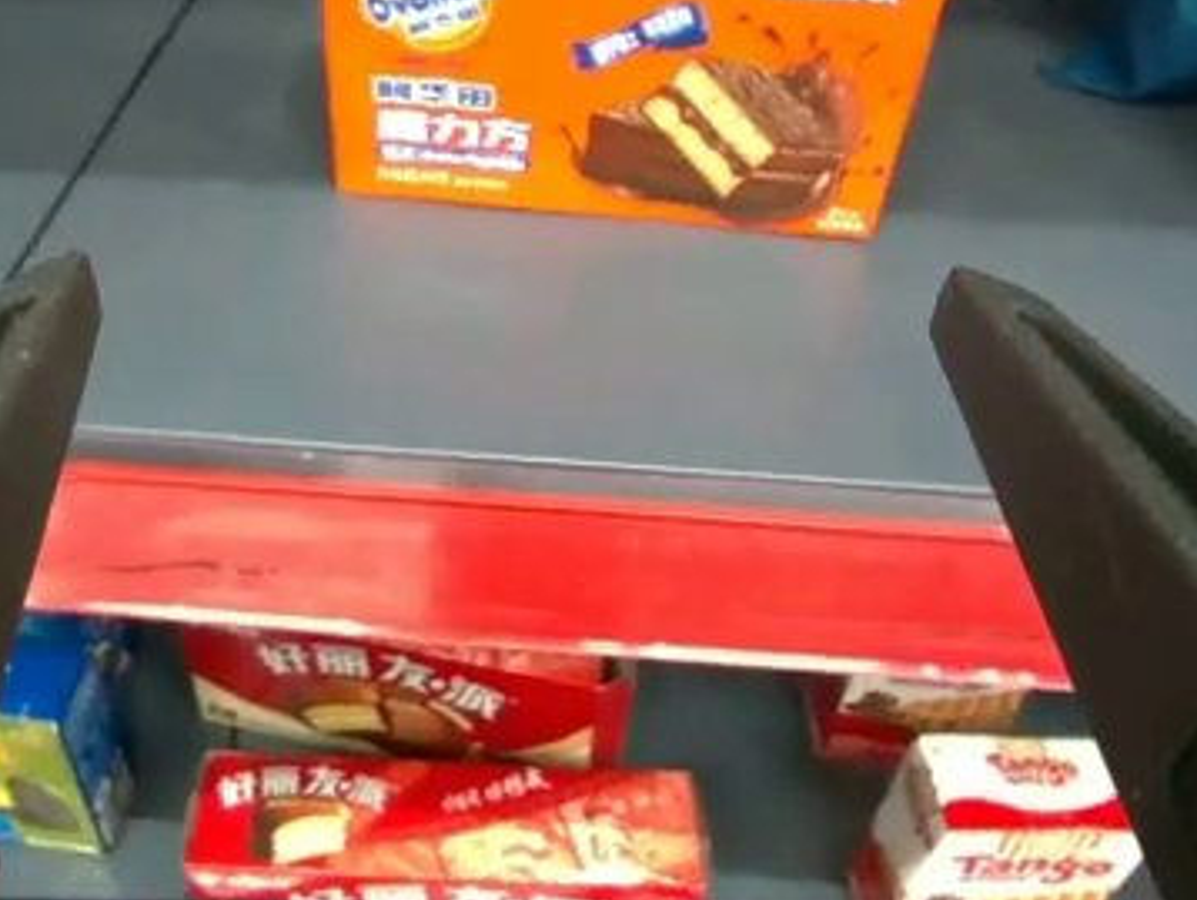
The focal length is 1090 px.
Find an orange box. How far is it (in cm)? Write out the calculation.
Location: (633, 41)
Edges: (325, 30), (922, 62)
Span in pixels = sqrt((922 - 325)**2 + (62 - 30)**2) = 598 px
Actual span ~ 17.6 cm
Distance from the camera = focal length * actual span / span in pixels = 1090 * 17.6 / 598 = 32.1 cm
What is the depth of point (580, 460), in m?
0.27
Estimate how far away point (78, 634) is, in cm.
57.2
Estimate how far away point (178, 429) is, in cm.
28.1
